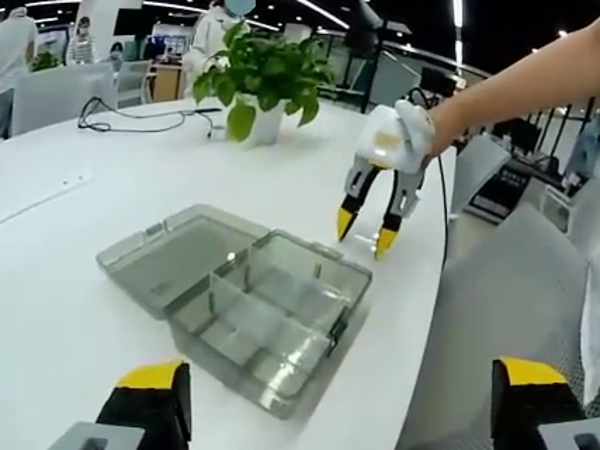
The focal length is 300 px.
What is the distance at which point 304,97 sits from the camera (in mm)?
683

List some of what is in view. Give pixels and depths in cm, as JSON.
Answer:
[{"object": "box", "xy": [242, 370], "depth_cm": 17.4}]

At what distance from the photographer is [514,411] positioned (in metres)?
0.058

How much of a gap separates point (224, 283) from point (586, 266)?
31.8 cm

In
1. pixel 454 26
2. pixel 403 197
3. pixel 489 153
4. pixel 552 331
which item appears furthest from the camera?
pixel 454 26

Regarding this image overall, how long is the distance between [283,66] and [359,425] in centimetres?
67.9

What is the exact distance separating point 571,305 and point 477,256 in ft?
0.627

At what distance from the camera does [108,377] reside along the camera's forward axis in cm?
17.9

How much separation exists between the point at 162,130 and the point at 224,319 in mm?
693

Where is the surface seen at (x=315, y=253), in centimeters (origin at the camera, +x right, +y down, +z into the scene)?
(1.6, 3.0, 31.0)

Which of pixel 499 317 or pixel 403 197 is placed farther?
pixel 403 197

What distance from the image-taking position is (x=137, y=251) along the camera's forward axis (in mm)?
283

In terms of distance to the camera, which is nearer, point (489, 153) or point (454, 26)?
point (489, 153)

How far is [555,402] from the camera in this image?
0.174ft

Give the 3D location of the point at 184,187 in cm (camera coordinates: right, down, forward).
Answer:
(-19.6, -6.3, 47.4)

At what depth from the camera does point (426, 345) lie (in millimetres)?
288

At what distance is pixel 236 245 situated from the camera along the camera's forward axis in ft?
1.060

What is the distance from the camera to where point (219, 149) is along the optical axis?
0.670 metres
